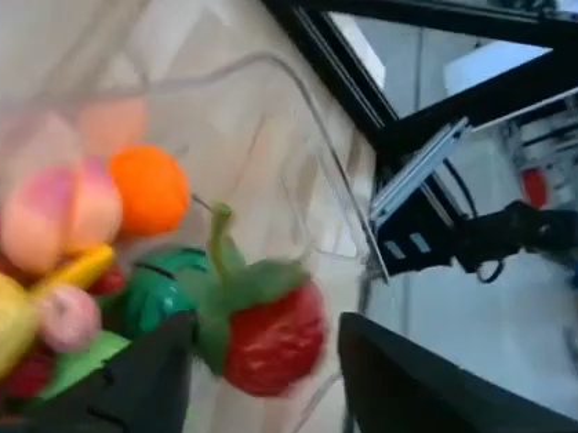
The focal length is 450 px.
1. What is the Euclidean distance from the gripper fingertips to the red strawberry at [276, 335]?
0.8 cm.
